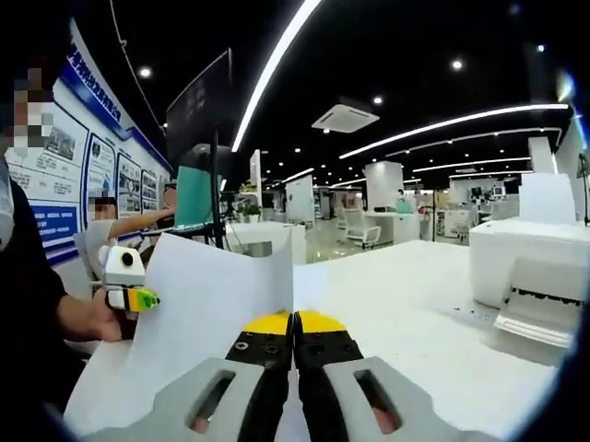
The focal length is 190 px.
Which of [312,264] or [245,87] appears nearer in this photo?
[312,264]

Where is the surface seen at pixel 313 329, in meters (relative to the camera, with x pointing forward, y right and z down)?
(0.084, 0.009, 0.051)

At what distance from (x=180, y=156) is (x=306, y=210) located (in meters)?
1.919

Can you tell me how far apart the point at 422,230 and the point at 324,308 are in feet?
12.883

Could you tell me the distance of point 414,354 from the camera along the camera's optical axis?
0.169 m

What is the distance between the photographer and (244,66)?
1.880 m

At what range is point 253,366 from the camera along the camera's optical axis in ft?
0.174

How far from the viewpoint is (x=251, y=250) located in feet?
6.807

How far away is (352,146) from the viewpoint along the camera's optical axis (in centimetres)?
472.6

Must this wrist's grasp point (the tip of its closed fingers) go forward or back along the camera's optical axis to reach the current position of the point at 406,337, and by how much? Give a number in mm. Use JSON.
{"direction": "forward", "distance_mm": 83}

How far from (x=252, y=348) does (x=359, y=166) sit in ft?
18.553

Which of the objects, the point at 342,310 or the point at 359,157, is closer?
the point at 342,310

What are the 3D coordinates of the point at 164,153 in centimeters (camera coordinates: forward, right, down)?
(388.4, -329.3, -179.5)

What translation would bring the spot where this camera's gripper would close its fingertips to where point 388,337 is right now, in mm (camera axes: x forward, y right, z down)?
(94, 125, 110)

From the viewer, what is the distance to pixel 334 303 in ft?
1.166

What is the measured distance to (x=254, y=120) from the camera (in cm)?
340.0

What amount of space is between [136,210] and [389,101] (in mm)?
4768

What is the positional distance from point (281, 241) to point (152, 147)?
11.279ft

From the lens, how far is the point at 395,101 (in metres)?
2.648

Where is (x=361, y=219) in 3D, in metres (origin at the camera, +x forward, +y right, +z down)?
(3.285, 1.192, -0.075)

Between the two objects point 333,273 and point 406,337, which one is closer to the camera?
point 406,337

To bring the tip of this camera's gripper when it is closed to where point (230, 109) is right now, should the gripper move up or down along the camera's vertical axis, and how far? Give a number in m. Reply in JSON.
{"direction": "up", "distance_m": 0.473}

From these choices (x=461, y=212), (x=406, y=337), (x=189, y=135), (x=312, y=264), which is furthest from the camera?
(x=461, y=212)

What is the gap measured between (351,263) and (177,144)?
3.221ft

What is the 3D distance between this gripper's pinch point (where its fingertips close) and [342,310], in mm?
234

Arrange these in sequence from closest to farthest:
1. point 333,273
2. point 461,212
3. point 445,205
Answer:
point 333,273, point 461,212, point 445,205

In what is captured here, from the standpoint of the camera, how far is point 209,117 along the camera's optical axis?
2.071ft
